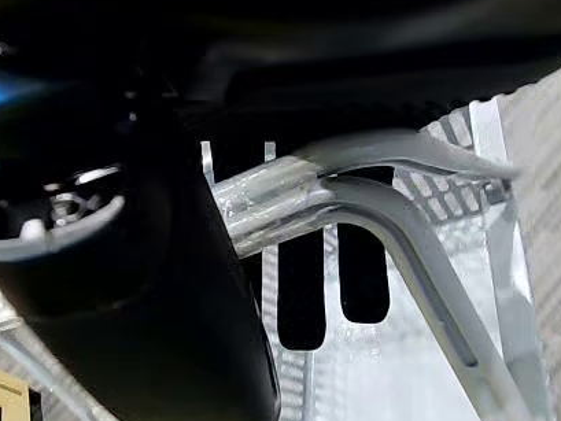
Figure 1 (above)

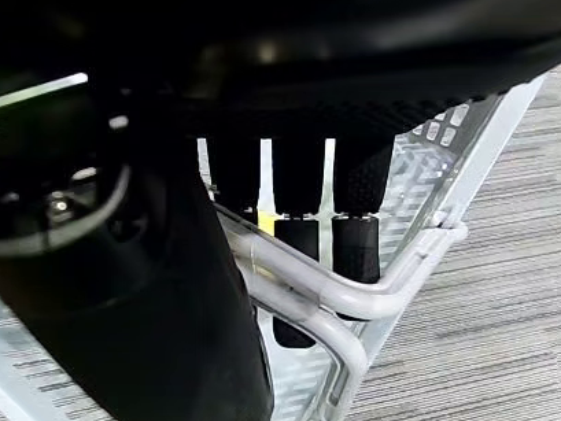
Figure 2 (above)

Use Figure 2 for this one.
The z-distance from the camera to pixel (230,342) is 7.2 cm.
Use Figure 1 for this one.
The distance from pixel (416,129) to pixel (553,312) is 77.3 cm.
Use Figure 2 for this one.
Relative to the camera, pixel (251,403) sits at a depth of 8.4 cm.
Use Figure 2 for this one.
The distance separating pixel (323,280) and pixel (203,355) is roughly 4.7 cm.
